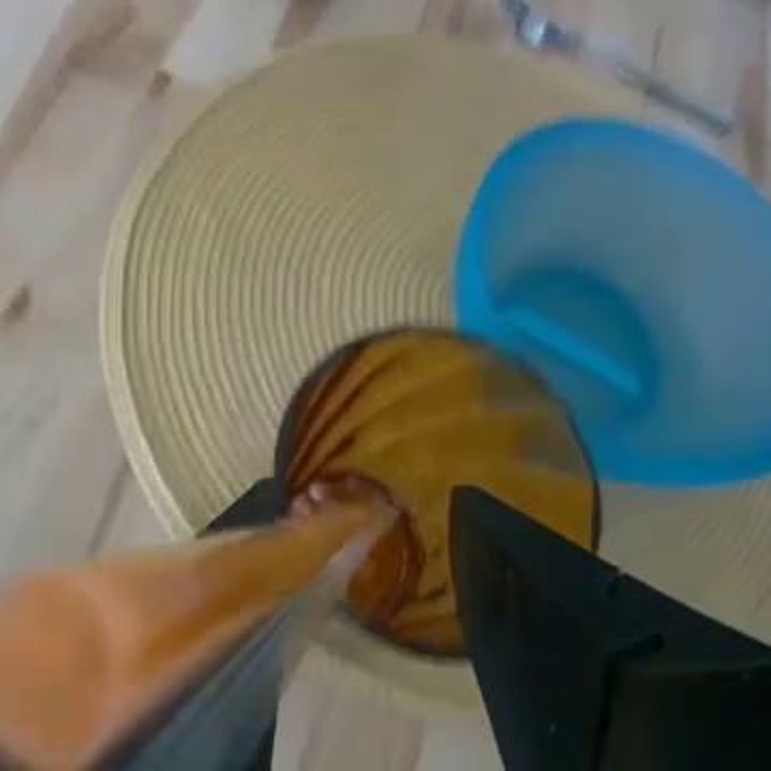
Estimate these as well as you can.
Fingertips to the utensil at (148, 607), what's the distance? 5.1 centimeters.
